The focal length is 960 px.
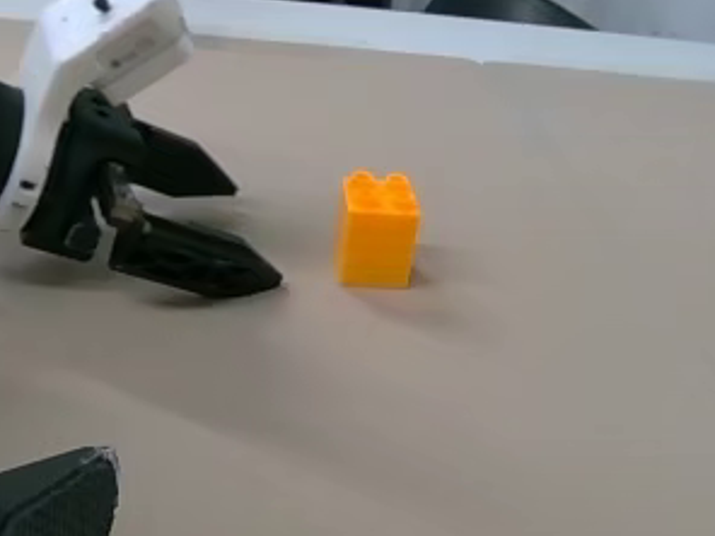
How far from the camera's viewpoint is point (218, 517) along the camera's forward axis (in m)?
0.293

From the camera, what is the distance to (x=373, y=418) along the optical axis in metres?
0.348

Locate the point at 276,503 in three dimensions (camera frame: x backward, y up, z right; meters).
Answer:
(-0.302, -0.076, -0.026)

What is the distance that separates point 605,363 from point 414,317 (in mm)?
83

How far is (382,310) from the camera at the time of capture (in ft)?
1.353

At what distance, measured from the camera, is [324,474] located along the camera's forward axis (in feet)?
1.041

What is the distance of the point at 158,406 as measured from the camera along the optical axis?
13.25 inches

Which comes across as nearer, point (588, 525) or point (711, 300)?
point (588, 525)

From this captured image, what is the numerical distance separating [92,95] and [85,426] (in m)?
0.134

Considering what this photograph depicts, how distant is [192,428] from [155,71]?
150 millimetres

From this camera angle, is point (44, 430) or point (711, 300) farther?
point (711, 300)

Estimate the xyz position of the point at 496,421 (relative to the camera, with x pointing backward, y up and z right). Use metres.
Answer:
(-0.357, -0.058, 0.053)

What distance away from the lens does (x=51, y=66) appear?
0.369 metres

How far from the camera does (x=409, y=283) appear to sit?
432mm

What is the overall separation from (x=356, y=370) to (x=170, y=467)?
0.091 meters

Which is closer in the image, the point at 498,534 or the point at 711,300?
the point at 498,534

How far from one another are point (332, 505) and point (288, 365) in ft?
0.257

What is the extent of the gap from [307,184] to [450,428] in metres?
0.195

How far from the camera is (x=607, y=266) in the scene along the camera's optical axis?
18.77 inches

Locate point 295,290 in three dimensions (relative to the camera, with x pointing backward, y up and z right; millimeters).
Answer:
(-416, -11, -27)

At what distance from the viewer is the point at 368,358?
0.381m
